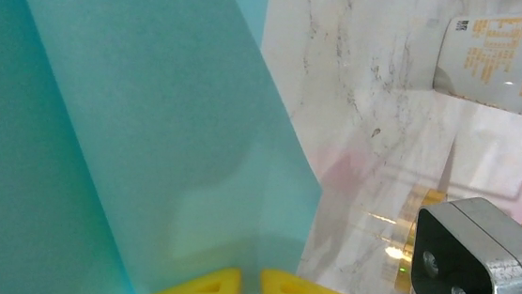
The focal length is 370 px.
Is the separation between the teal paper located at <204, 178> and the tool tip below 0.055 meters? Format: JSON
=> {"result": true}
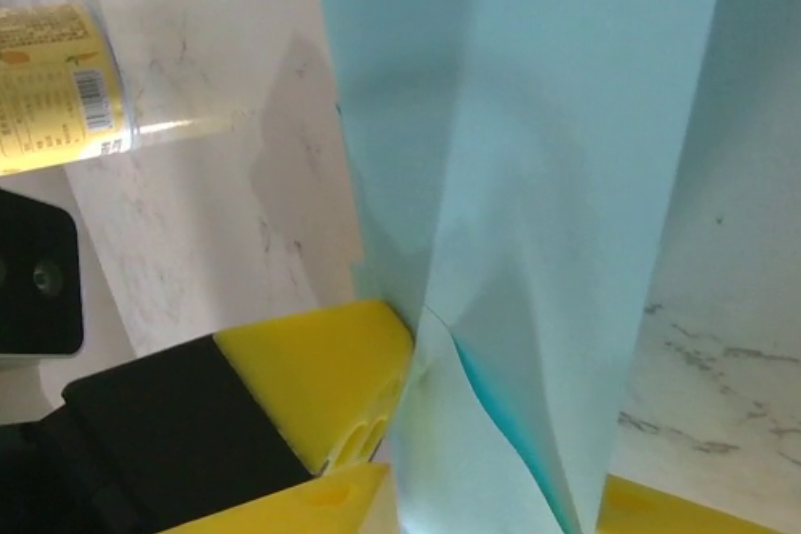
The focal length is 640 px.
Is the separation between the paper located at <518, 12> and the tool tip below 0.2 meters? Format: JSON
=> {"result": true}
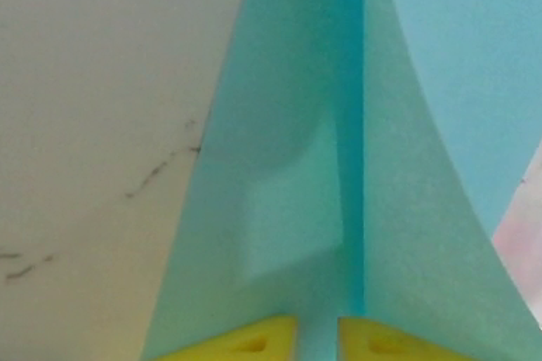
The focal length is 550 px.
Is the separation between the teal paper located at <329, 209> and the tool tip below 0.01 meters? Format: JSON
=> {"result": false}
